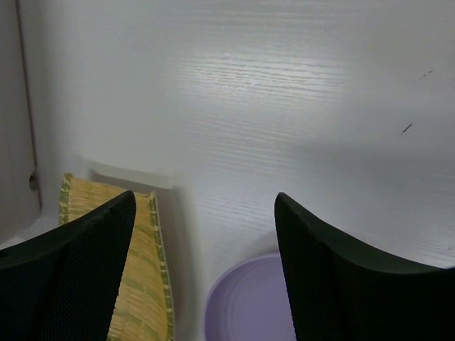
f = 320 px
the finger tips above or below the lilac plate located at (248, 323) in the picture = Above.
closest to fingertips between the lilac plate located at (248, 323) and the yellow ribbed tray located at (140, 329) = The lilac plate.
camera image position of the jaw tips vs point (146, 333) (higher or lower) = Higher.
